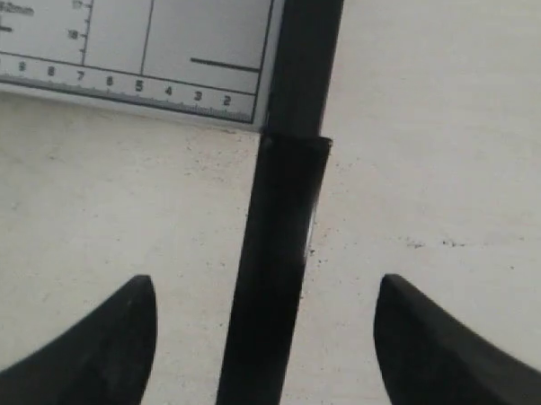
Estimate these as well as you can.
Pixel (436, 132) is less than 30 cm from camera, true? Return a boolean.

True

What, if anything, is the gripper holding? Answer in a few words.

Nothing, its fingers are open

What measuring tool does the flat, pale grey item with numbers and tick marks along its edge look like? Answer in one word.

Ruler

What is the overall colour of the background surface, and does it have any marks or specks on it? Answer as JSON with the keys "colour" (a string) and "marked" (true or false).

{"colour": "off-white", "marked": true}

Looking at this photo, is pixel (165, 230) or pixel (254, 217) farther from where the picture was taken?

It's pixel (165, 230).

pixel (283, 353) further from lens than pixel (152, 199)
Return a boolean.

False

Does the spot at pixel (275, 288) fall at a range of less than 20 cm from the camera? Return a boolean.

True

